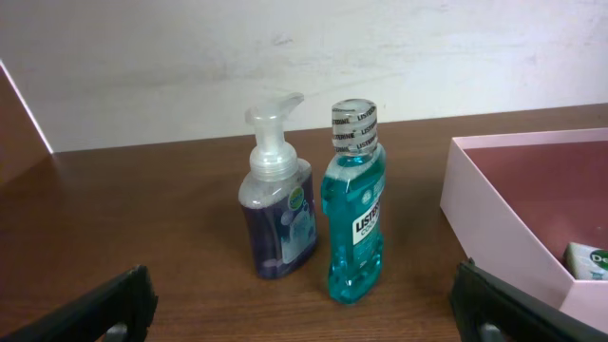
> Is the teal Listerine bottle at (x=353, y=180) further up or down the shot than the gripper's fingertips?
up
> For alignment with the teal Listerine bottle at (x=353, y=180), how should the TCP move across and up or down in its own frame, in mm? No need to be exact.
34 to the right, 26 down
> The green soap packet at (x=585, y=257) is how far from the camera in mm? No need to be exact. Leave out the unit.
258
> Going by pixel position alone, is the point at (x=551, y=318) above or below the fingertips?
below
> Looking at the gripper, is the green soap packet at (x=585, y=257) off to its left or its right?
right
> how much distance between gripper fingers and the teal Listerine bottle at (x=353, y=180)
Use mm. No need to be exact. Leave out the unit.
123
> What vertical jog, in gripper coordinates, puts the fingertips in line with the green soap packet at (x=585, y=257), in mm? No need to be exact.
107 down
